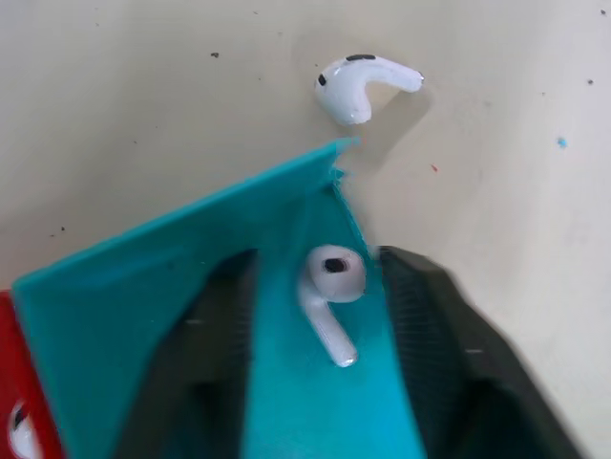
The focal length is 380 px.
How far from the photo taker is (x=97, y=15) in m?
0.120

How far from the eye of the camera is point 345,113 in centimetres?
11.5

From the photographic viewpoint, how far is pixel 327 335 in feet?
0.319

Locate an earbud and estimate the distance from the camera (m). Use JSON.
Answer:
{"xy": [329, 297], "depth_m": 0.096}

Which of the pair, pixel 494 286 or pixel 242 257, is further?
pixel 494 286

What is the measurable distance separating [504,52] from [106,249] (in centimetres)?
13.1

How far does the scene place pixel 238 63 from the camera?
118 millimetres

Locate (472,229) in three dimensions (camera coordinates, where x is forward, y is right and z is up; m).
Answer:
(0.117, 0.053, 0.000)

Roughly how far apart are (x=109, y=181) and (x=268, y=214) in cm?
5.0

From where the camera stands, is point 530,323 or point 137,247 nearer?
point 137,247

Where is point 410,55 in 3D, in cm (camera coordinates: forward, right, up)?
(12.0, 3.5, 5.5)

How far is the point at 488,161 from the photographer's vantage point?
0.119 metres

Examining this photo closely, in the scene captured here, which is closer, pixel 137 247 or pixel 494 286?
pixel 137 247

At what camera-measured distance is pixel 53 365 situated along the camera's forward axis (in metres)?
0.074

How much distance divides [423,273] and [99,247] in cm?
6.6

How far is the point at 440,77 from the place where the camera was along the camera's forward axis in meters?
0.121

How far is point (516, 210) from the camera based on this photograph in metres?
0.118

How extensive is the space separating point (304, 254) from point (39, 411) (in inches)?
2.77
